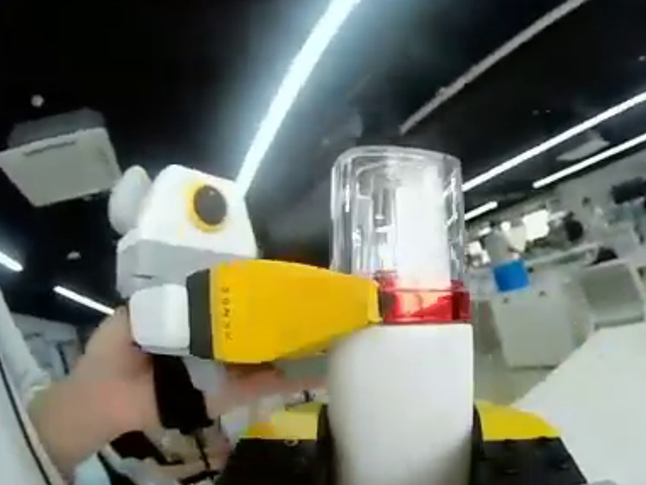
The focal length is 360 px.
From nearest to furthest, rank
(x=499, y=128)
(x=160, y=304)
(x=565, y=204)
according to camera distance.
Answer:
(x=160, y=304) < (x=499, y=128) < (x=565, y=204)

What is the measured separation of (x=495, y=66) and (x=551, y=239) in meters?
2.993

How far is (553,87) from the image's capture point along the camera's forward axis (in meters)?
3.063

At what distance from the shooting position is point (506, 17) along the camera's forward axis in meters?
2.143

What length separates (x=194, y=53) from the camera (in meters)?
2.068

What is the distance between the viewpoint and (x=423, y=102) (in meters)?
3.180

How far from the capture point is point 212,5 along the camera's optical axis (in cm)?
175.5

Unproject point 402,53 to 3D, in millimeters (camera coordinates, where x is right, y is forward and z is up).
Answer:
(564, 2533, 1511)

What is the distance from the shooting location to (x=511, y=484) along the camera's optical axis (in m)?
0.057

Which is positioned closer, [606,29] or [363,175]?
[363,175]

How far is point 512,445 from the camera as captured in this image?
0.070 metres

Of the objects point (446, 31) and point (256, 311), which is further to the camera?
point (446, 31)

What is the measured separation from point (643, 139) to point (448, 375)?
5.944 meters

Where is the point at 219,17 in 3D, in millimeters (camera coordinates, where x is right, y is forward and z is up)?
(-716, 1856, 1360)

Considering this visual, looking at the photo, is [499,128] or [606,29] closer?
[606,29]

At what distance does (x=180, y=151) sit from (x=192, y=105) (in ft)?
1.914

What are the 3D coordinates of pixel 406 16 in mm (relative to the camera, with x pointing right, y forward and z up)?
(507, 2167, 1632)

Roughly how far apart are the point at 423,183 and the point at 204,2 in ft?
7.467

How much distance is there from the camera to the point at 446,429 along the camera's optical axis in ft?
0.263

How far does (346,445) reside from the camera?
0.087 m

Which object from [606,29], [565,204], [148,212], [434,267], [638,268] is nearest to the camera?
[434,267]

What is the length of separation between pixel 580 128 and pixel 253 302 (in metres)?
5.303

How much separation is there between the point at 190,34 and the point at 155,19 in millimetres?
281
